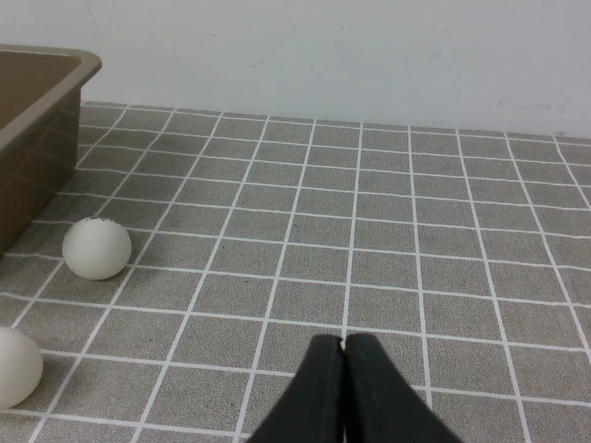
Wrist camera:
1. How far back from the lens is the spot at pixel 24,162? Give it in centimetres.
37.9
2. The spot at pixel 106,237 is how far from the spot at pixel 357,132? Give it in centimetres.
29.2
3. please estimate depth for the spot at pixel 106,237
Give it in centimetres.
35.3
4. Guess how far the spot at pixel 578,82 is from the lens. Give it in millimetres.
534
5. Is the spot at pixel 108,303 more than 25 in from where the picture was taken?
No.
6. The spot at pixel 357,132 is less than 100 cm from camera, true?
Yes.
